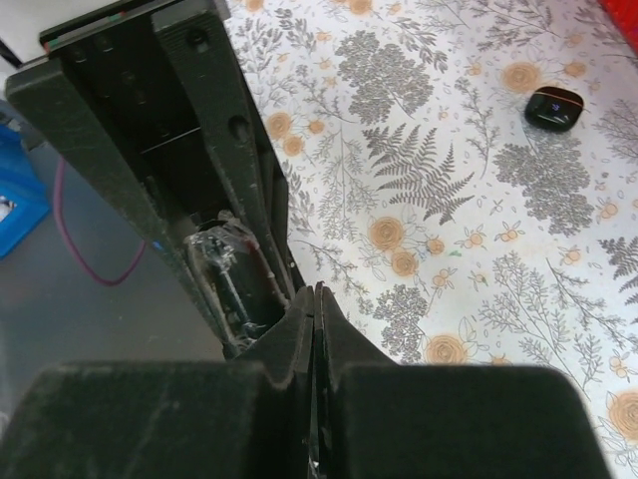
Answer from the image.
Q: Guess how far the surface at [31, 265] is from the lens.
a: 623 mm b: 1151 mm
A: a
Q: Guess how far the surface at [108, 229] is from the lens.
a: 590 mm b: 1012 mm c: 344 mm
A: a
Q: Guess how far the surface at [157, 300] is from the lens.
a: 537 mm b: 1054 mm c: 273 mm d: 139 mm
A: a
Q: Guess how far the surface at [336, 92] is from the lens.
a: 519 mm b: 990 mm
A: a
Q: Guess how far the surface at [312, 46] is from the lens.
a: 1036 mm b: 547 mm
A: b
